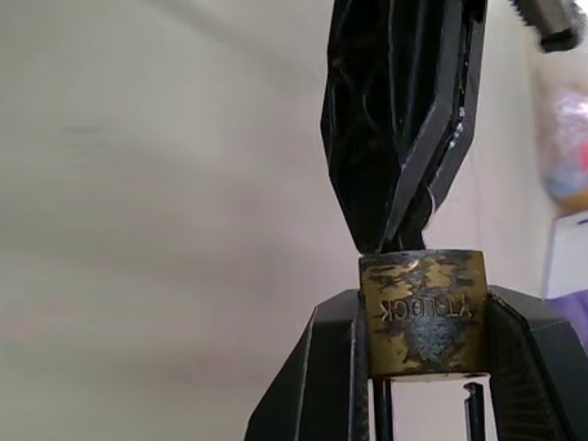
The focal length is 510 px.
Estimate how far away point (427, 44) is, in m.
0.099
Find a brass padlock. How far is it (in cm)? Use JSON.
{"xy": [423, 312], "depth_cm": 9.4}
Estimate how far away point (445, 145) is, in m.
0.102
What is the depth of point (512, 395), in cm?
7.9
